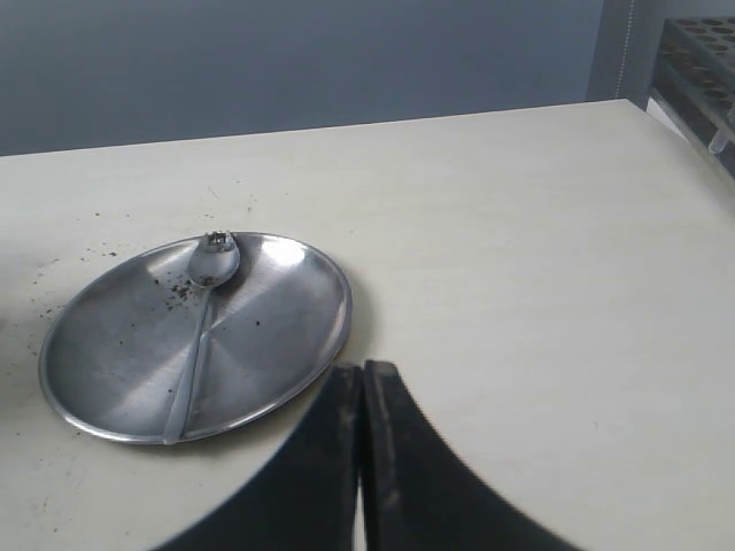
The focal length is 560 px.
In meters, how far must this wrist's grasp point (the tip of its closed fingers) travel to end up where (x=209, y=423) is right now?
0.238

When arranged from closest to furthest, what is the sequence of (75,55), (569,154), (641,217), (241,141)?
(641,217) → (569,154) → (241,141) → (75,55)

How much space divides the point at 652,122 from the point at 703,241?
233mm

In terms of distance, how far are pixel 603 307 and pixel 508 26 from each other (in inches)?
22.22

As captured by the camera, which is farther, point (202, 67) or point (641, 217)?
point (202, 67)

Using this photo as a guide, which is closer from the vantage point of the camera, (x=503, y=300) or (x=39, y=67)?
(x=503, y=300)

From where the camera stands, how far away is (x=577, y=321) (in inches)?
15.21

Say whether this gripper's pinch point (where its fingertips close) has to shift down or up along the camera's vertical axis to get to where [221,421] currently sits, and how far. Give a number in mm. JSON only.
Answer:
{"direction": "down", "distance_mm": 65}

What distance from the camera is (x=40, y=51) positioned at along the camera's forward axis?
2.539 ft

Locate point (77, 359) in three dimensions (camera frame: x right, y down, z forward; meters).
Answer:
(-0.188, 0.070, 0.372)

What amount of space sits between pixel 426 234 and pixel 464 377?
16.1cm

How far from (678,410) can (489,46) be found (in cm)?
64.6

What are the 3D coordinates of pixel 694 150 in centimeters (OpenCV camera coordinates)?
(32.7, -10.2, 57.0)

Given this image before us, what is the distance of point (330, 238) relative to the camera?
0.489 m

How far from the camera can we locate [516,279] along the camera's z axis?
427 mm

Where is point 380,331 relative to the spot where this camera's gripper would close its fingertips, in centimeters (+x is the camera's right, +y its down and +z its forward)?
(1.1, 2.2, 27.1)

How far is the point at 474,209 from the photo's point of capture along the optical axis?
1.676ft

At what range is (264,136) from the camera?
2.211 ft

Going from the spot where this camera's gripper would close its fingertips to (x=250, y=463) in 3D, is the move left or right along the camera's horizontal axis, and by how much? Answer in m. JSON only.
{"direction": "left", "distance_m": 0.063}

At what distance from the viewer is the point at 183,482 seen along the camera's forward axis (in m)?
0.308

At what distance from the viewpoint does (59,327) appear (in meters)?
0.386

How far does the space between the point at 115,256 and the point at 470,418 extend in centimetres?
33.2

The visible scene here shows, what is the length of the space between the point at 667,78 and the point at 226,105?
0.577m

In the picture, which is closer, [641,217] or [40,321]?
[40,321]

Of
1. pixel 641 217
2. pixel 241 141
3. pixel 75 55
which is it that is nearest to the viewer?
pixel 641 217

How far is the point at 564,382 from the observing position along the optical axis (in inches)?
13.56

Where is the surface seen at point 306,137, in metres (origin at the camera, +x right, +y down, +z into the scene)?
(-0.070, -0.136, 0.663)
